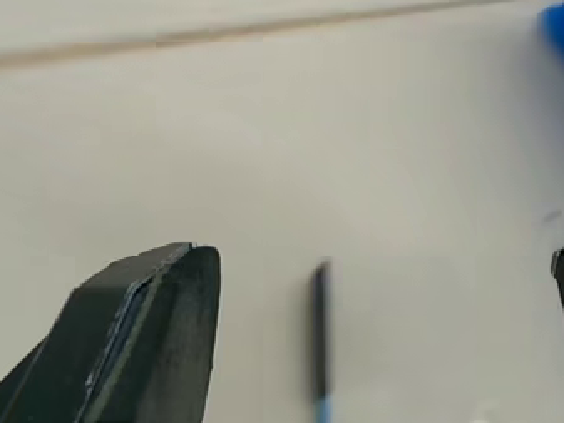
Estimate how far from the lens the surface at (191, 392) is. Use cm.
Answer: 8.1
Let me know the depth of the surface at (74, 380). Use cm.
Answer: 6.3
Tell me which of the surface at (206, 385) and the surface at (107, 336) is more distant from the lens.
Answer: surface at (206, 385)
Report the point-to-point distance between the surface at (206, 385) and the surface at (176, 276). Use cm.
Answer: 2.2
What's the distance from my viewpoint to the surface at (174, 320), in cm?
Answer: 7.4
